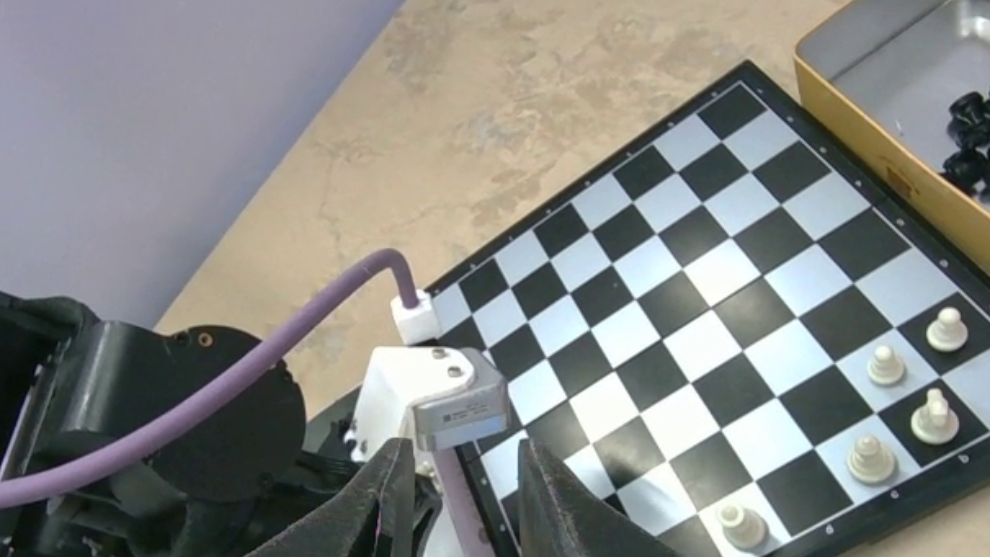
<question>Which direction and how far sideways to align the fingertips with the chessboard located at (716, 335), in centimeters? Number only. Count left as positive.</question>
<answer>-13.4</answer>
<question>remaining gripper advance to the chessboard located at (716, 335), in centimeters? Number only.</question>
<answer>17.6</answer>
